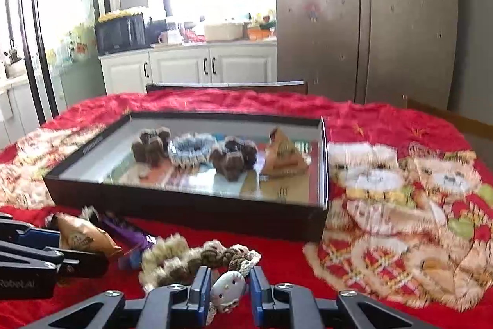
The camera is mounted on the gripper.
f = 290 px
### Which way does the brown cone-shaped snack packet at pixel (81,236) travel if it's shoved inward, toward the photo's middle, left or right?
Right.

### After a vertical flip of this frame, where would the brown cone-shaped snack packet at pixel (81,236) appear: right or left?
Left.

